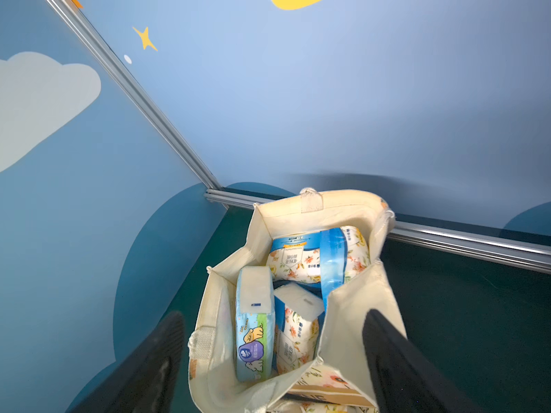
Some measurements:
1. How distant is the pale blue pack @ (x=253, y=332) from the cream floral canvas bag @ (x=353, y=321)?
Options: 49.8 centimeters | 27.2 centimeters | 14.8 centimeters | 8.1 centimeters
14.8 centimeters
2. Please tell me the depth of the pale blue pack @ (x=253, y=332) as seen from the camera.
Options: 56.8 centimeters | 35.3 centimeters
35.3 centimeters
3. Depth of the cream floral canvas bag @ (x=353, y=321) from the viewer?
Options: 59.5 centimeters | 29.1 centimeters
29.1 centimeters
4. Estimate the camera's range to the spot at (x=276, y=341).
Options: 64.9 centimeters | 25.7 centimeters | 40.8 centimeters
40.8 centimeters
